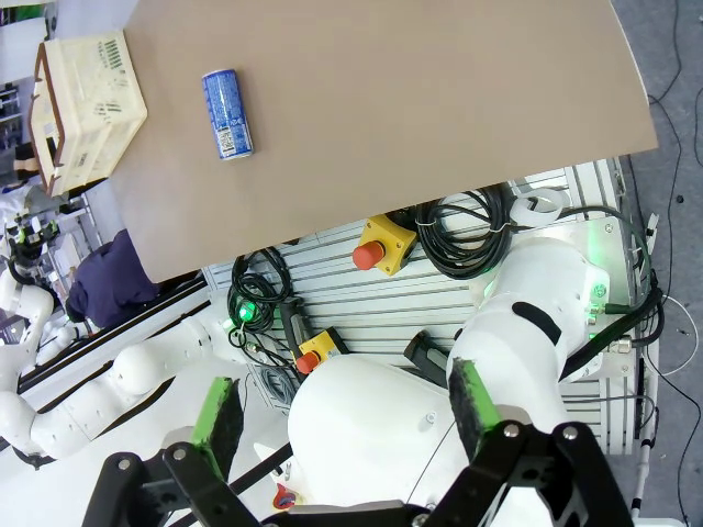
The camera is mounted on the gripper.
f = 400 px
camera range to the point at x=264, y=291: 926 millimeters
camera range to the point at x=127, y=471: 86 millimeters
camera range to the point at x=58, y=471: 1054 millimeters
